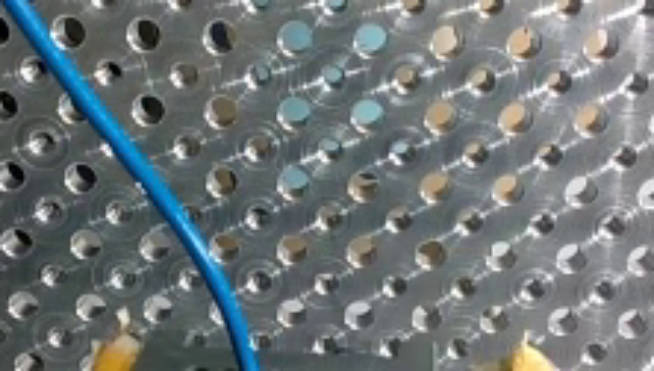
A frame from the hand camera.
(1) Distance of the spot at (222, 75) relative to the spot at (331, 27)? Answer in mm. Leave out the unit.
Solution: 32
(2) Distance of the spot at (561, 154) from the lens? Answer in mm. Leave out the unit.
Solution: 249
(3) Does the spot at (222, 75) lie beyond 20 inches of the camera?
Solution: No
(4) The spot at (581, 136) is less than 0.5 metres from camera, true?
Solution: Yes
